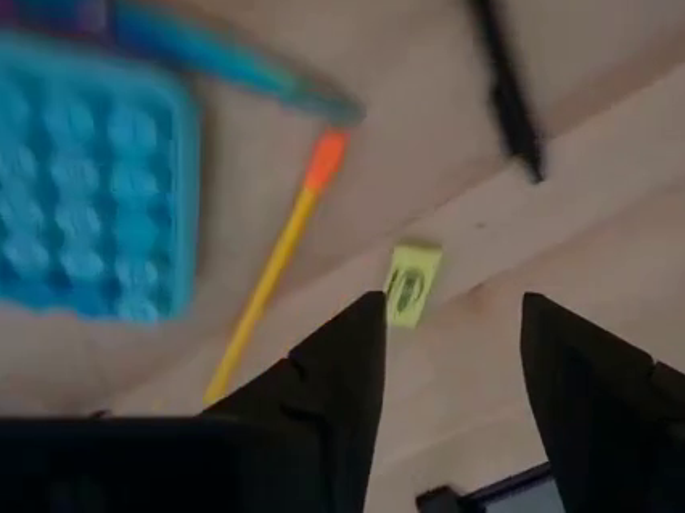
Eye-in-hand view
Measured left/right from the fingertips, the black pen seen at column 497, row 53 sits 0.8 inches right.
Measured left/right from the fingertips, the yellow-green eraser seen at column 409, row 283 sits 0.5 inches left.
Measured in the wrist cam image, the black pen seen at column 497, row 53's vertical distance from the end effector's aim line is 2.0 inches up.
Distance from the claw tips to the yellow pencil seen at column 267, row 288 is estimated at 5.7 inches.
The remaining forward travel before the fingers are even with the black pen seen at column 497, row 53 is 3.8 inches.
